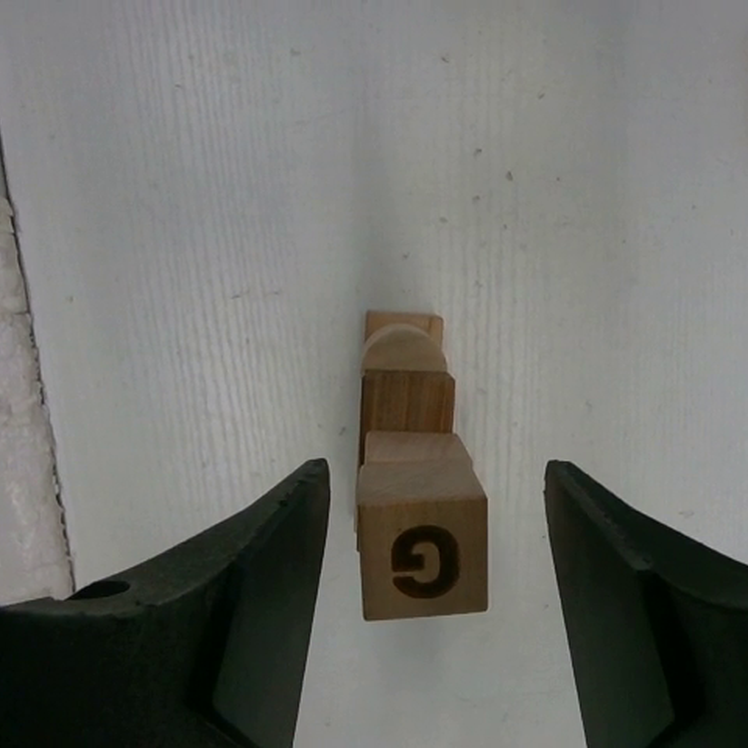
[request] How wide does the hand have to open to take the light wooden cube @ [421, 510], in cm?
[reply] 2.9 cm.
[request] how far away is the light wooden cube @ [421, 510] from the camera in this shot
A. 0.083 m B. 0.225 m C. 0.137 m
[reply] C
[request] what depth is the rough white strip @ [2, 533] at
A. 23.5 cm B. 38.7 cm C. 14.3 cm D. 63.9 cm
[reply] A
